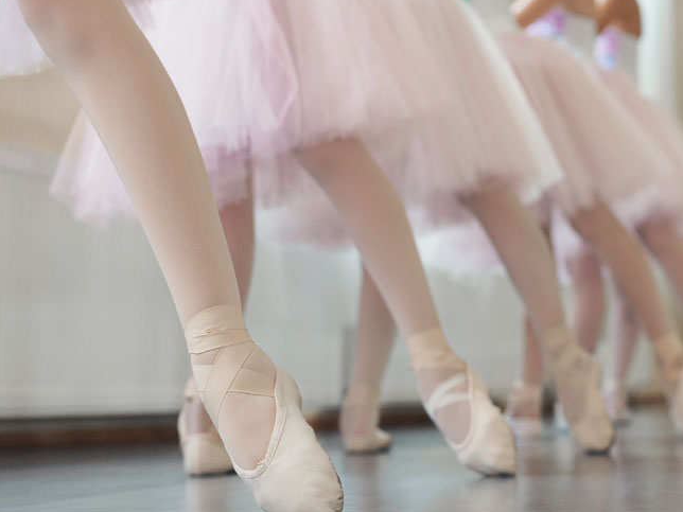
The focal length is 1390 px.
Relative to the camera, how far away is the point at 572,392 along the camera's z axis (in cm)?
209

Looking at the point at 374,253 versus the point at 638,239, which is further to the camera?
the point at 638,239

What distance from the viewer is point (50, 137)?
2.91 m

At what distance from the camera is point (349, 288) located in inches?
142

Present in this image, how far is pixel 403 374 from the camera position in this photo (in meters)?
3.86

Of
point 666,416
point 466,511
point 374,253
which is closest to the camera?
point 466,511

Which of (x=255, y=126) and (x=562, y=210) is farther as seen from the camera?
(x=562, y=210)

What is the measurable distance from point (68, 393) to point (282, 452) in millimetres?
1684

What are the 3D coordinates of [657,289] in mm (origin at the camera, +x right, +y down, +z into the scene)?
(638, 69, 2791)

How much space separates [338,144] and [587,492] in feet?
1.65

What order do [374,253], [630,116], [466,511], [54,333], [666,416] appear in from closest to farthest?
[466,511] → [374,253] → [54,333] → [630,116] → [666,416]

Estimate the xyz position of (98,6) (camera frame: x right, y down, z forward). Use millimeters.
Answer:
(-190, -194, 1093)

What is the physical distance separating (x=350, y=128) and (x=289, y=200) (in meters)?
0.50

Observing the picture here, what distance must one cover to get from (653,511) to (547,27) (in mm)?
2257

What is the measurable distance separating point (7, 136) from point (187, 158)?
175 centimetres

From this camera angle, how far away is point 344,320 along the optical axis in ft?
11.6

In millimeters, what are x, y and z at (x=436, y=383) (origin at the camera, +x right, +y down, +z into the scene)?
(109, 145, 1589)

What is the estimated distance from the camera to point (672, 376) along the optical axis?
9.07ft

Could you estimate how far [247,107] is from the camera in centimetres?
169

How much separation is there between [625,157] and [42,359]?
125 cm

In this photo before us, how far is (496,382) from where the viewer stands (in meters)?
4.54

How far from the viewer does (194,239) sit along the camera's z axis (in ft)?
3.53

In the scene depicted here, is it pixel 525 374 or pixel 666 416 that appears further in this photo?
pixel 666 416
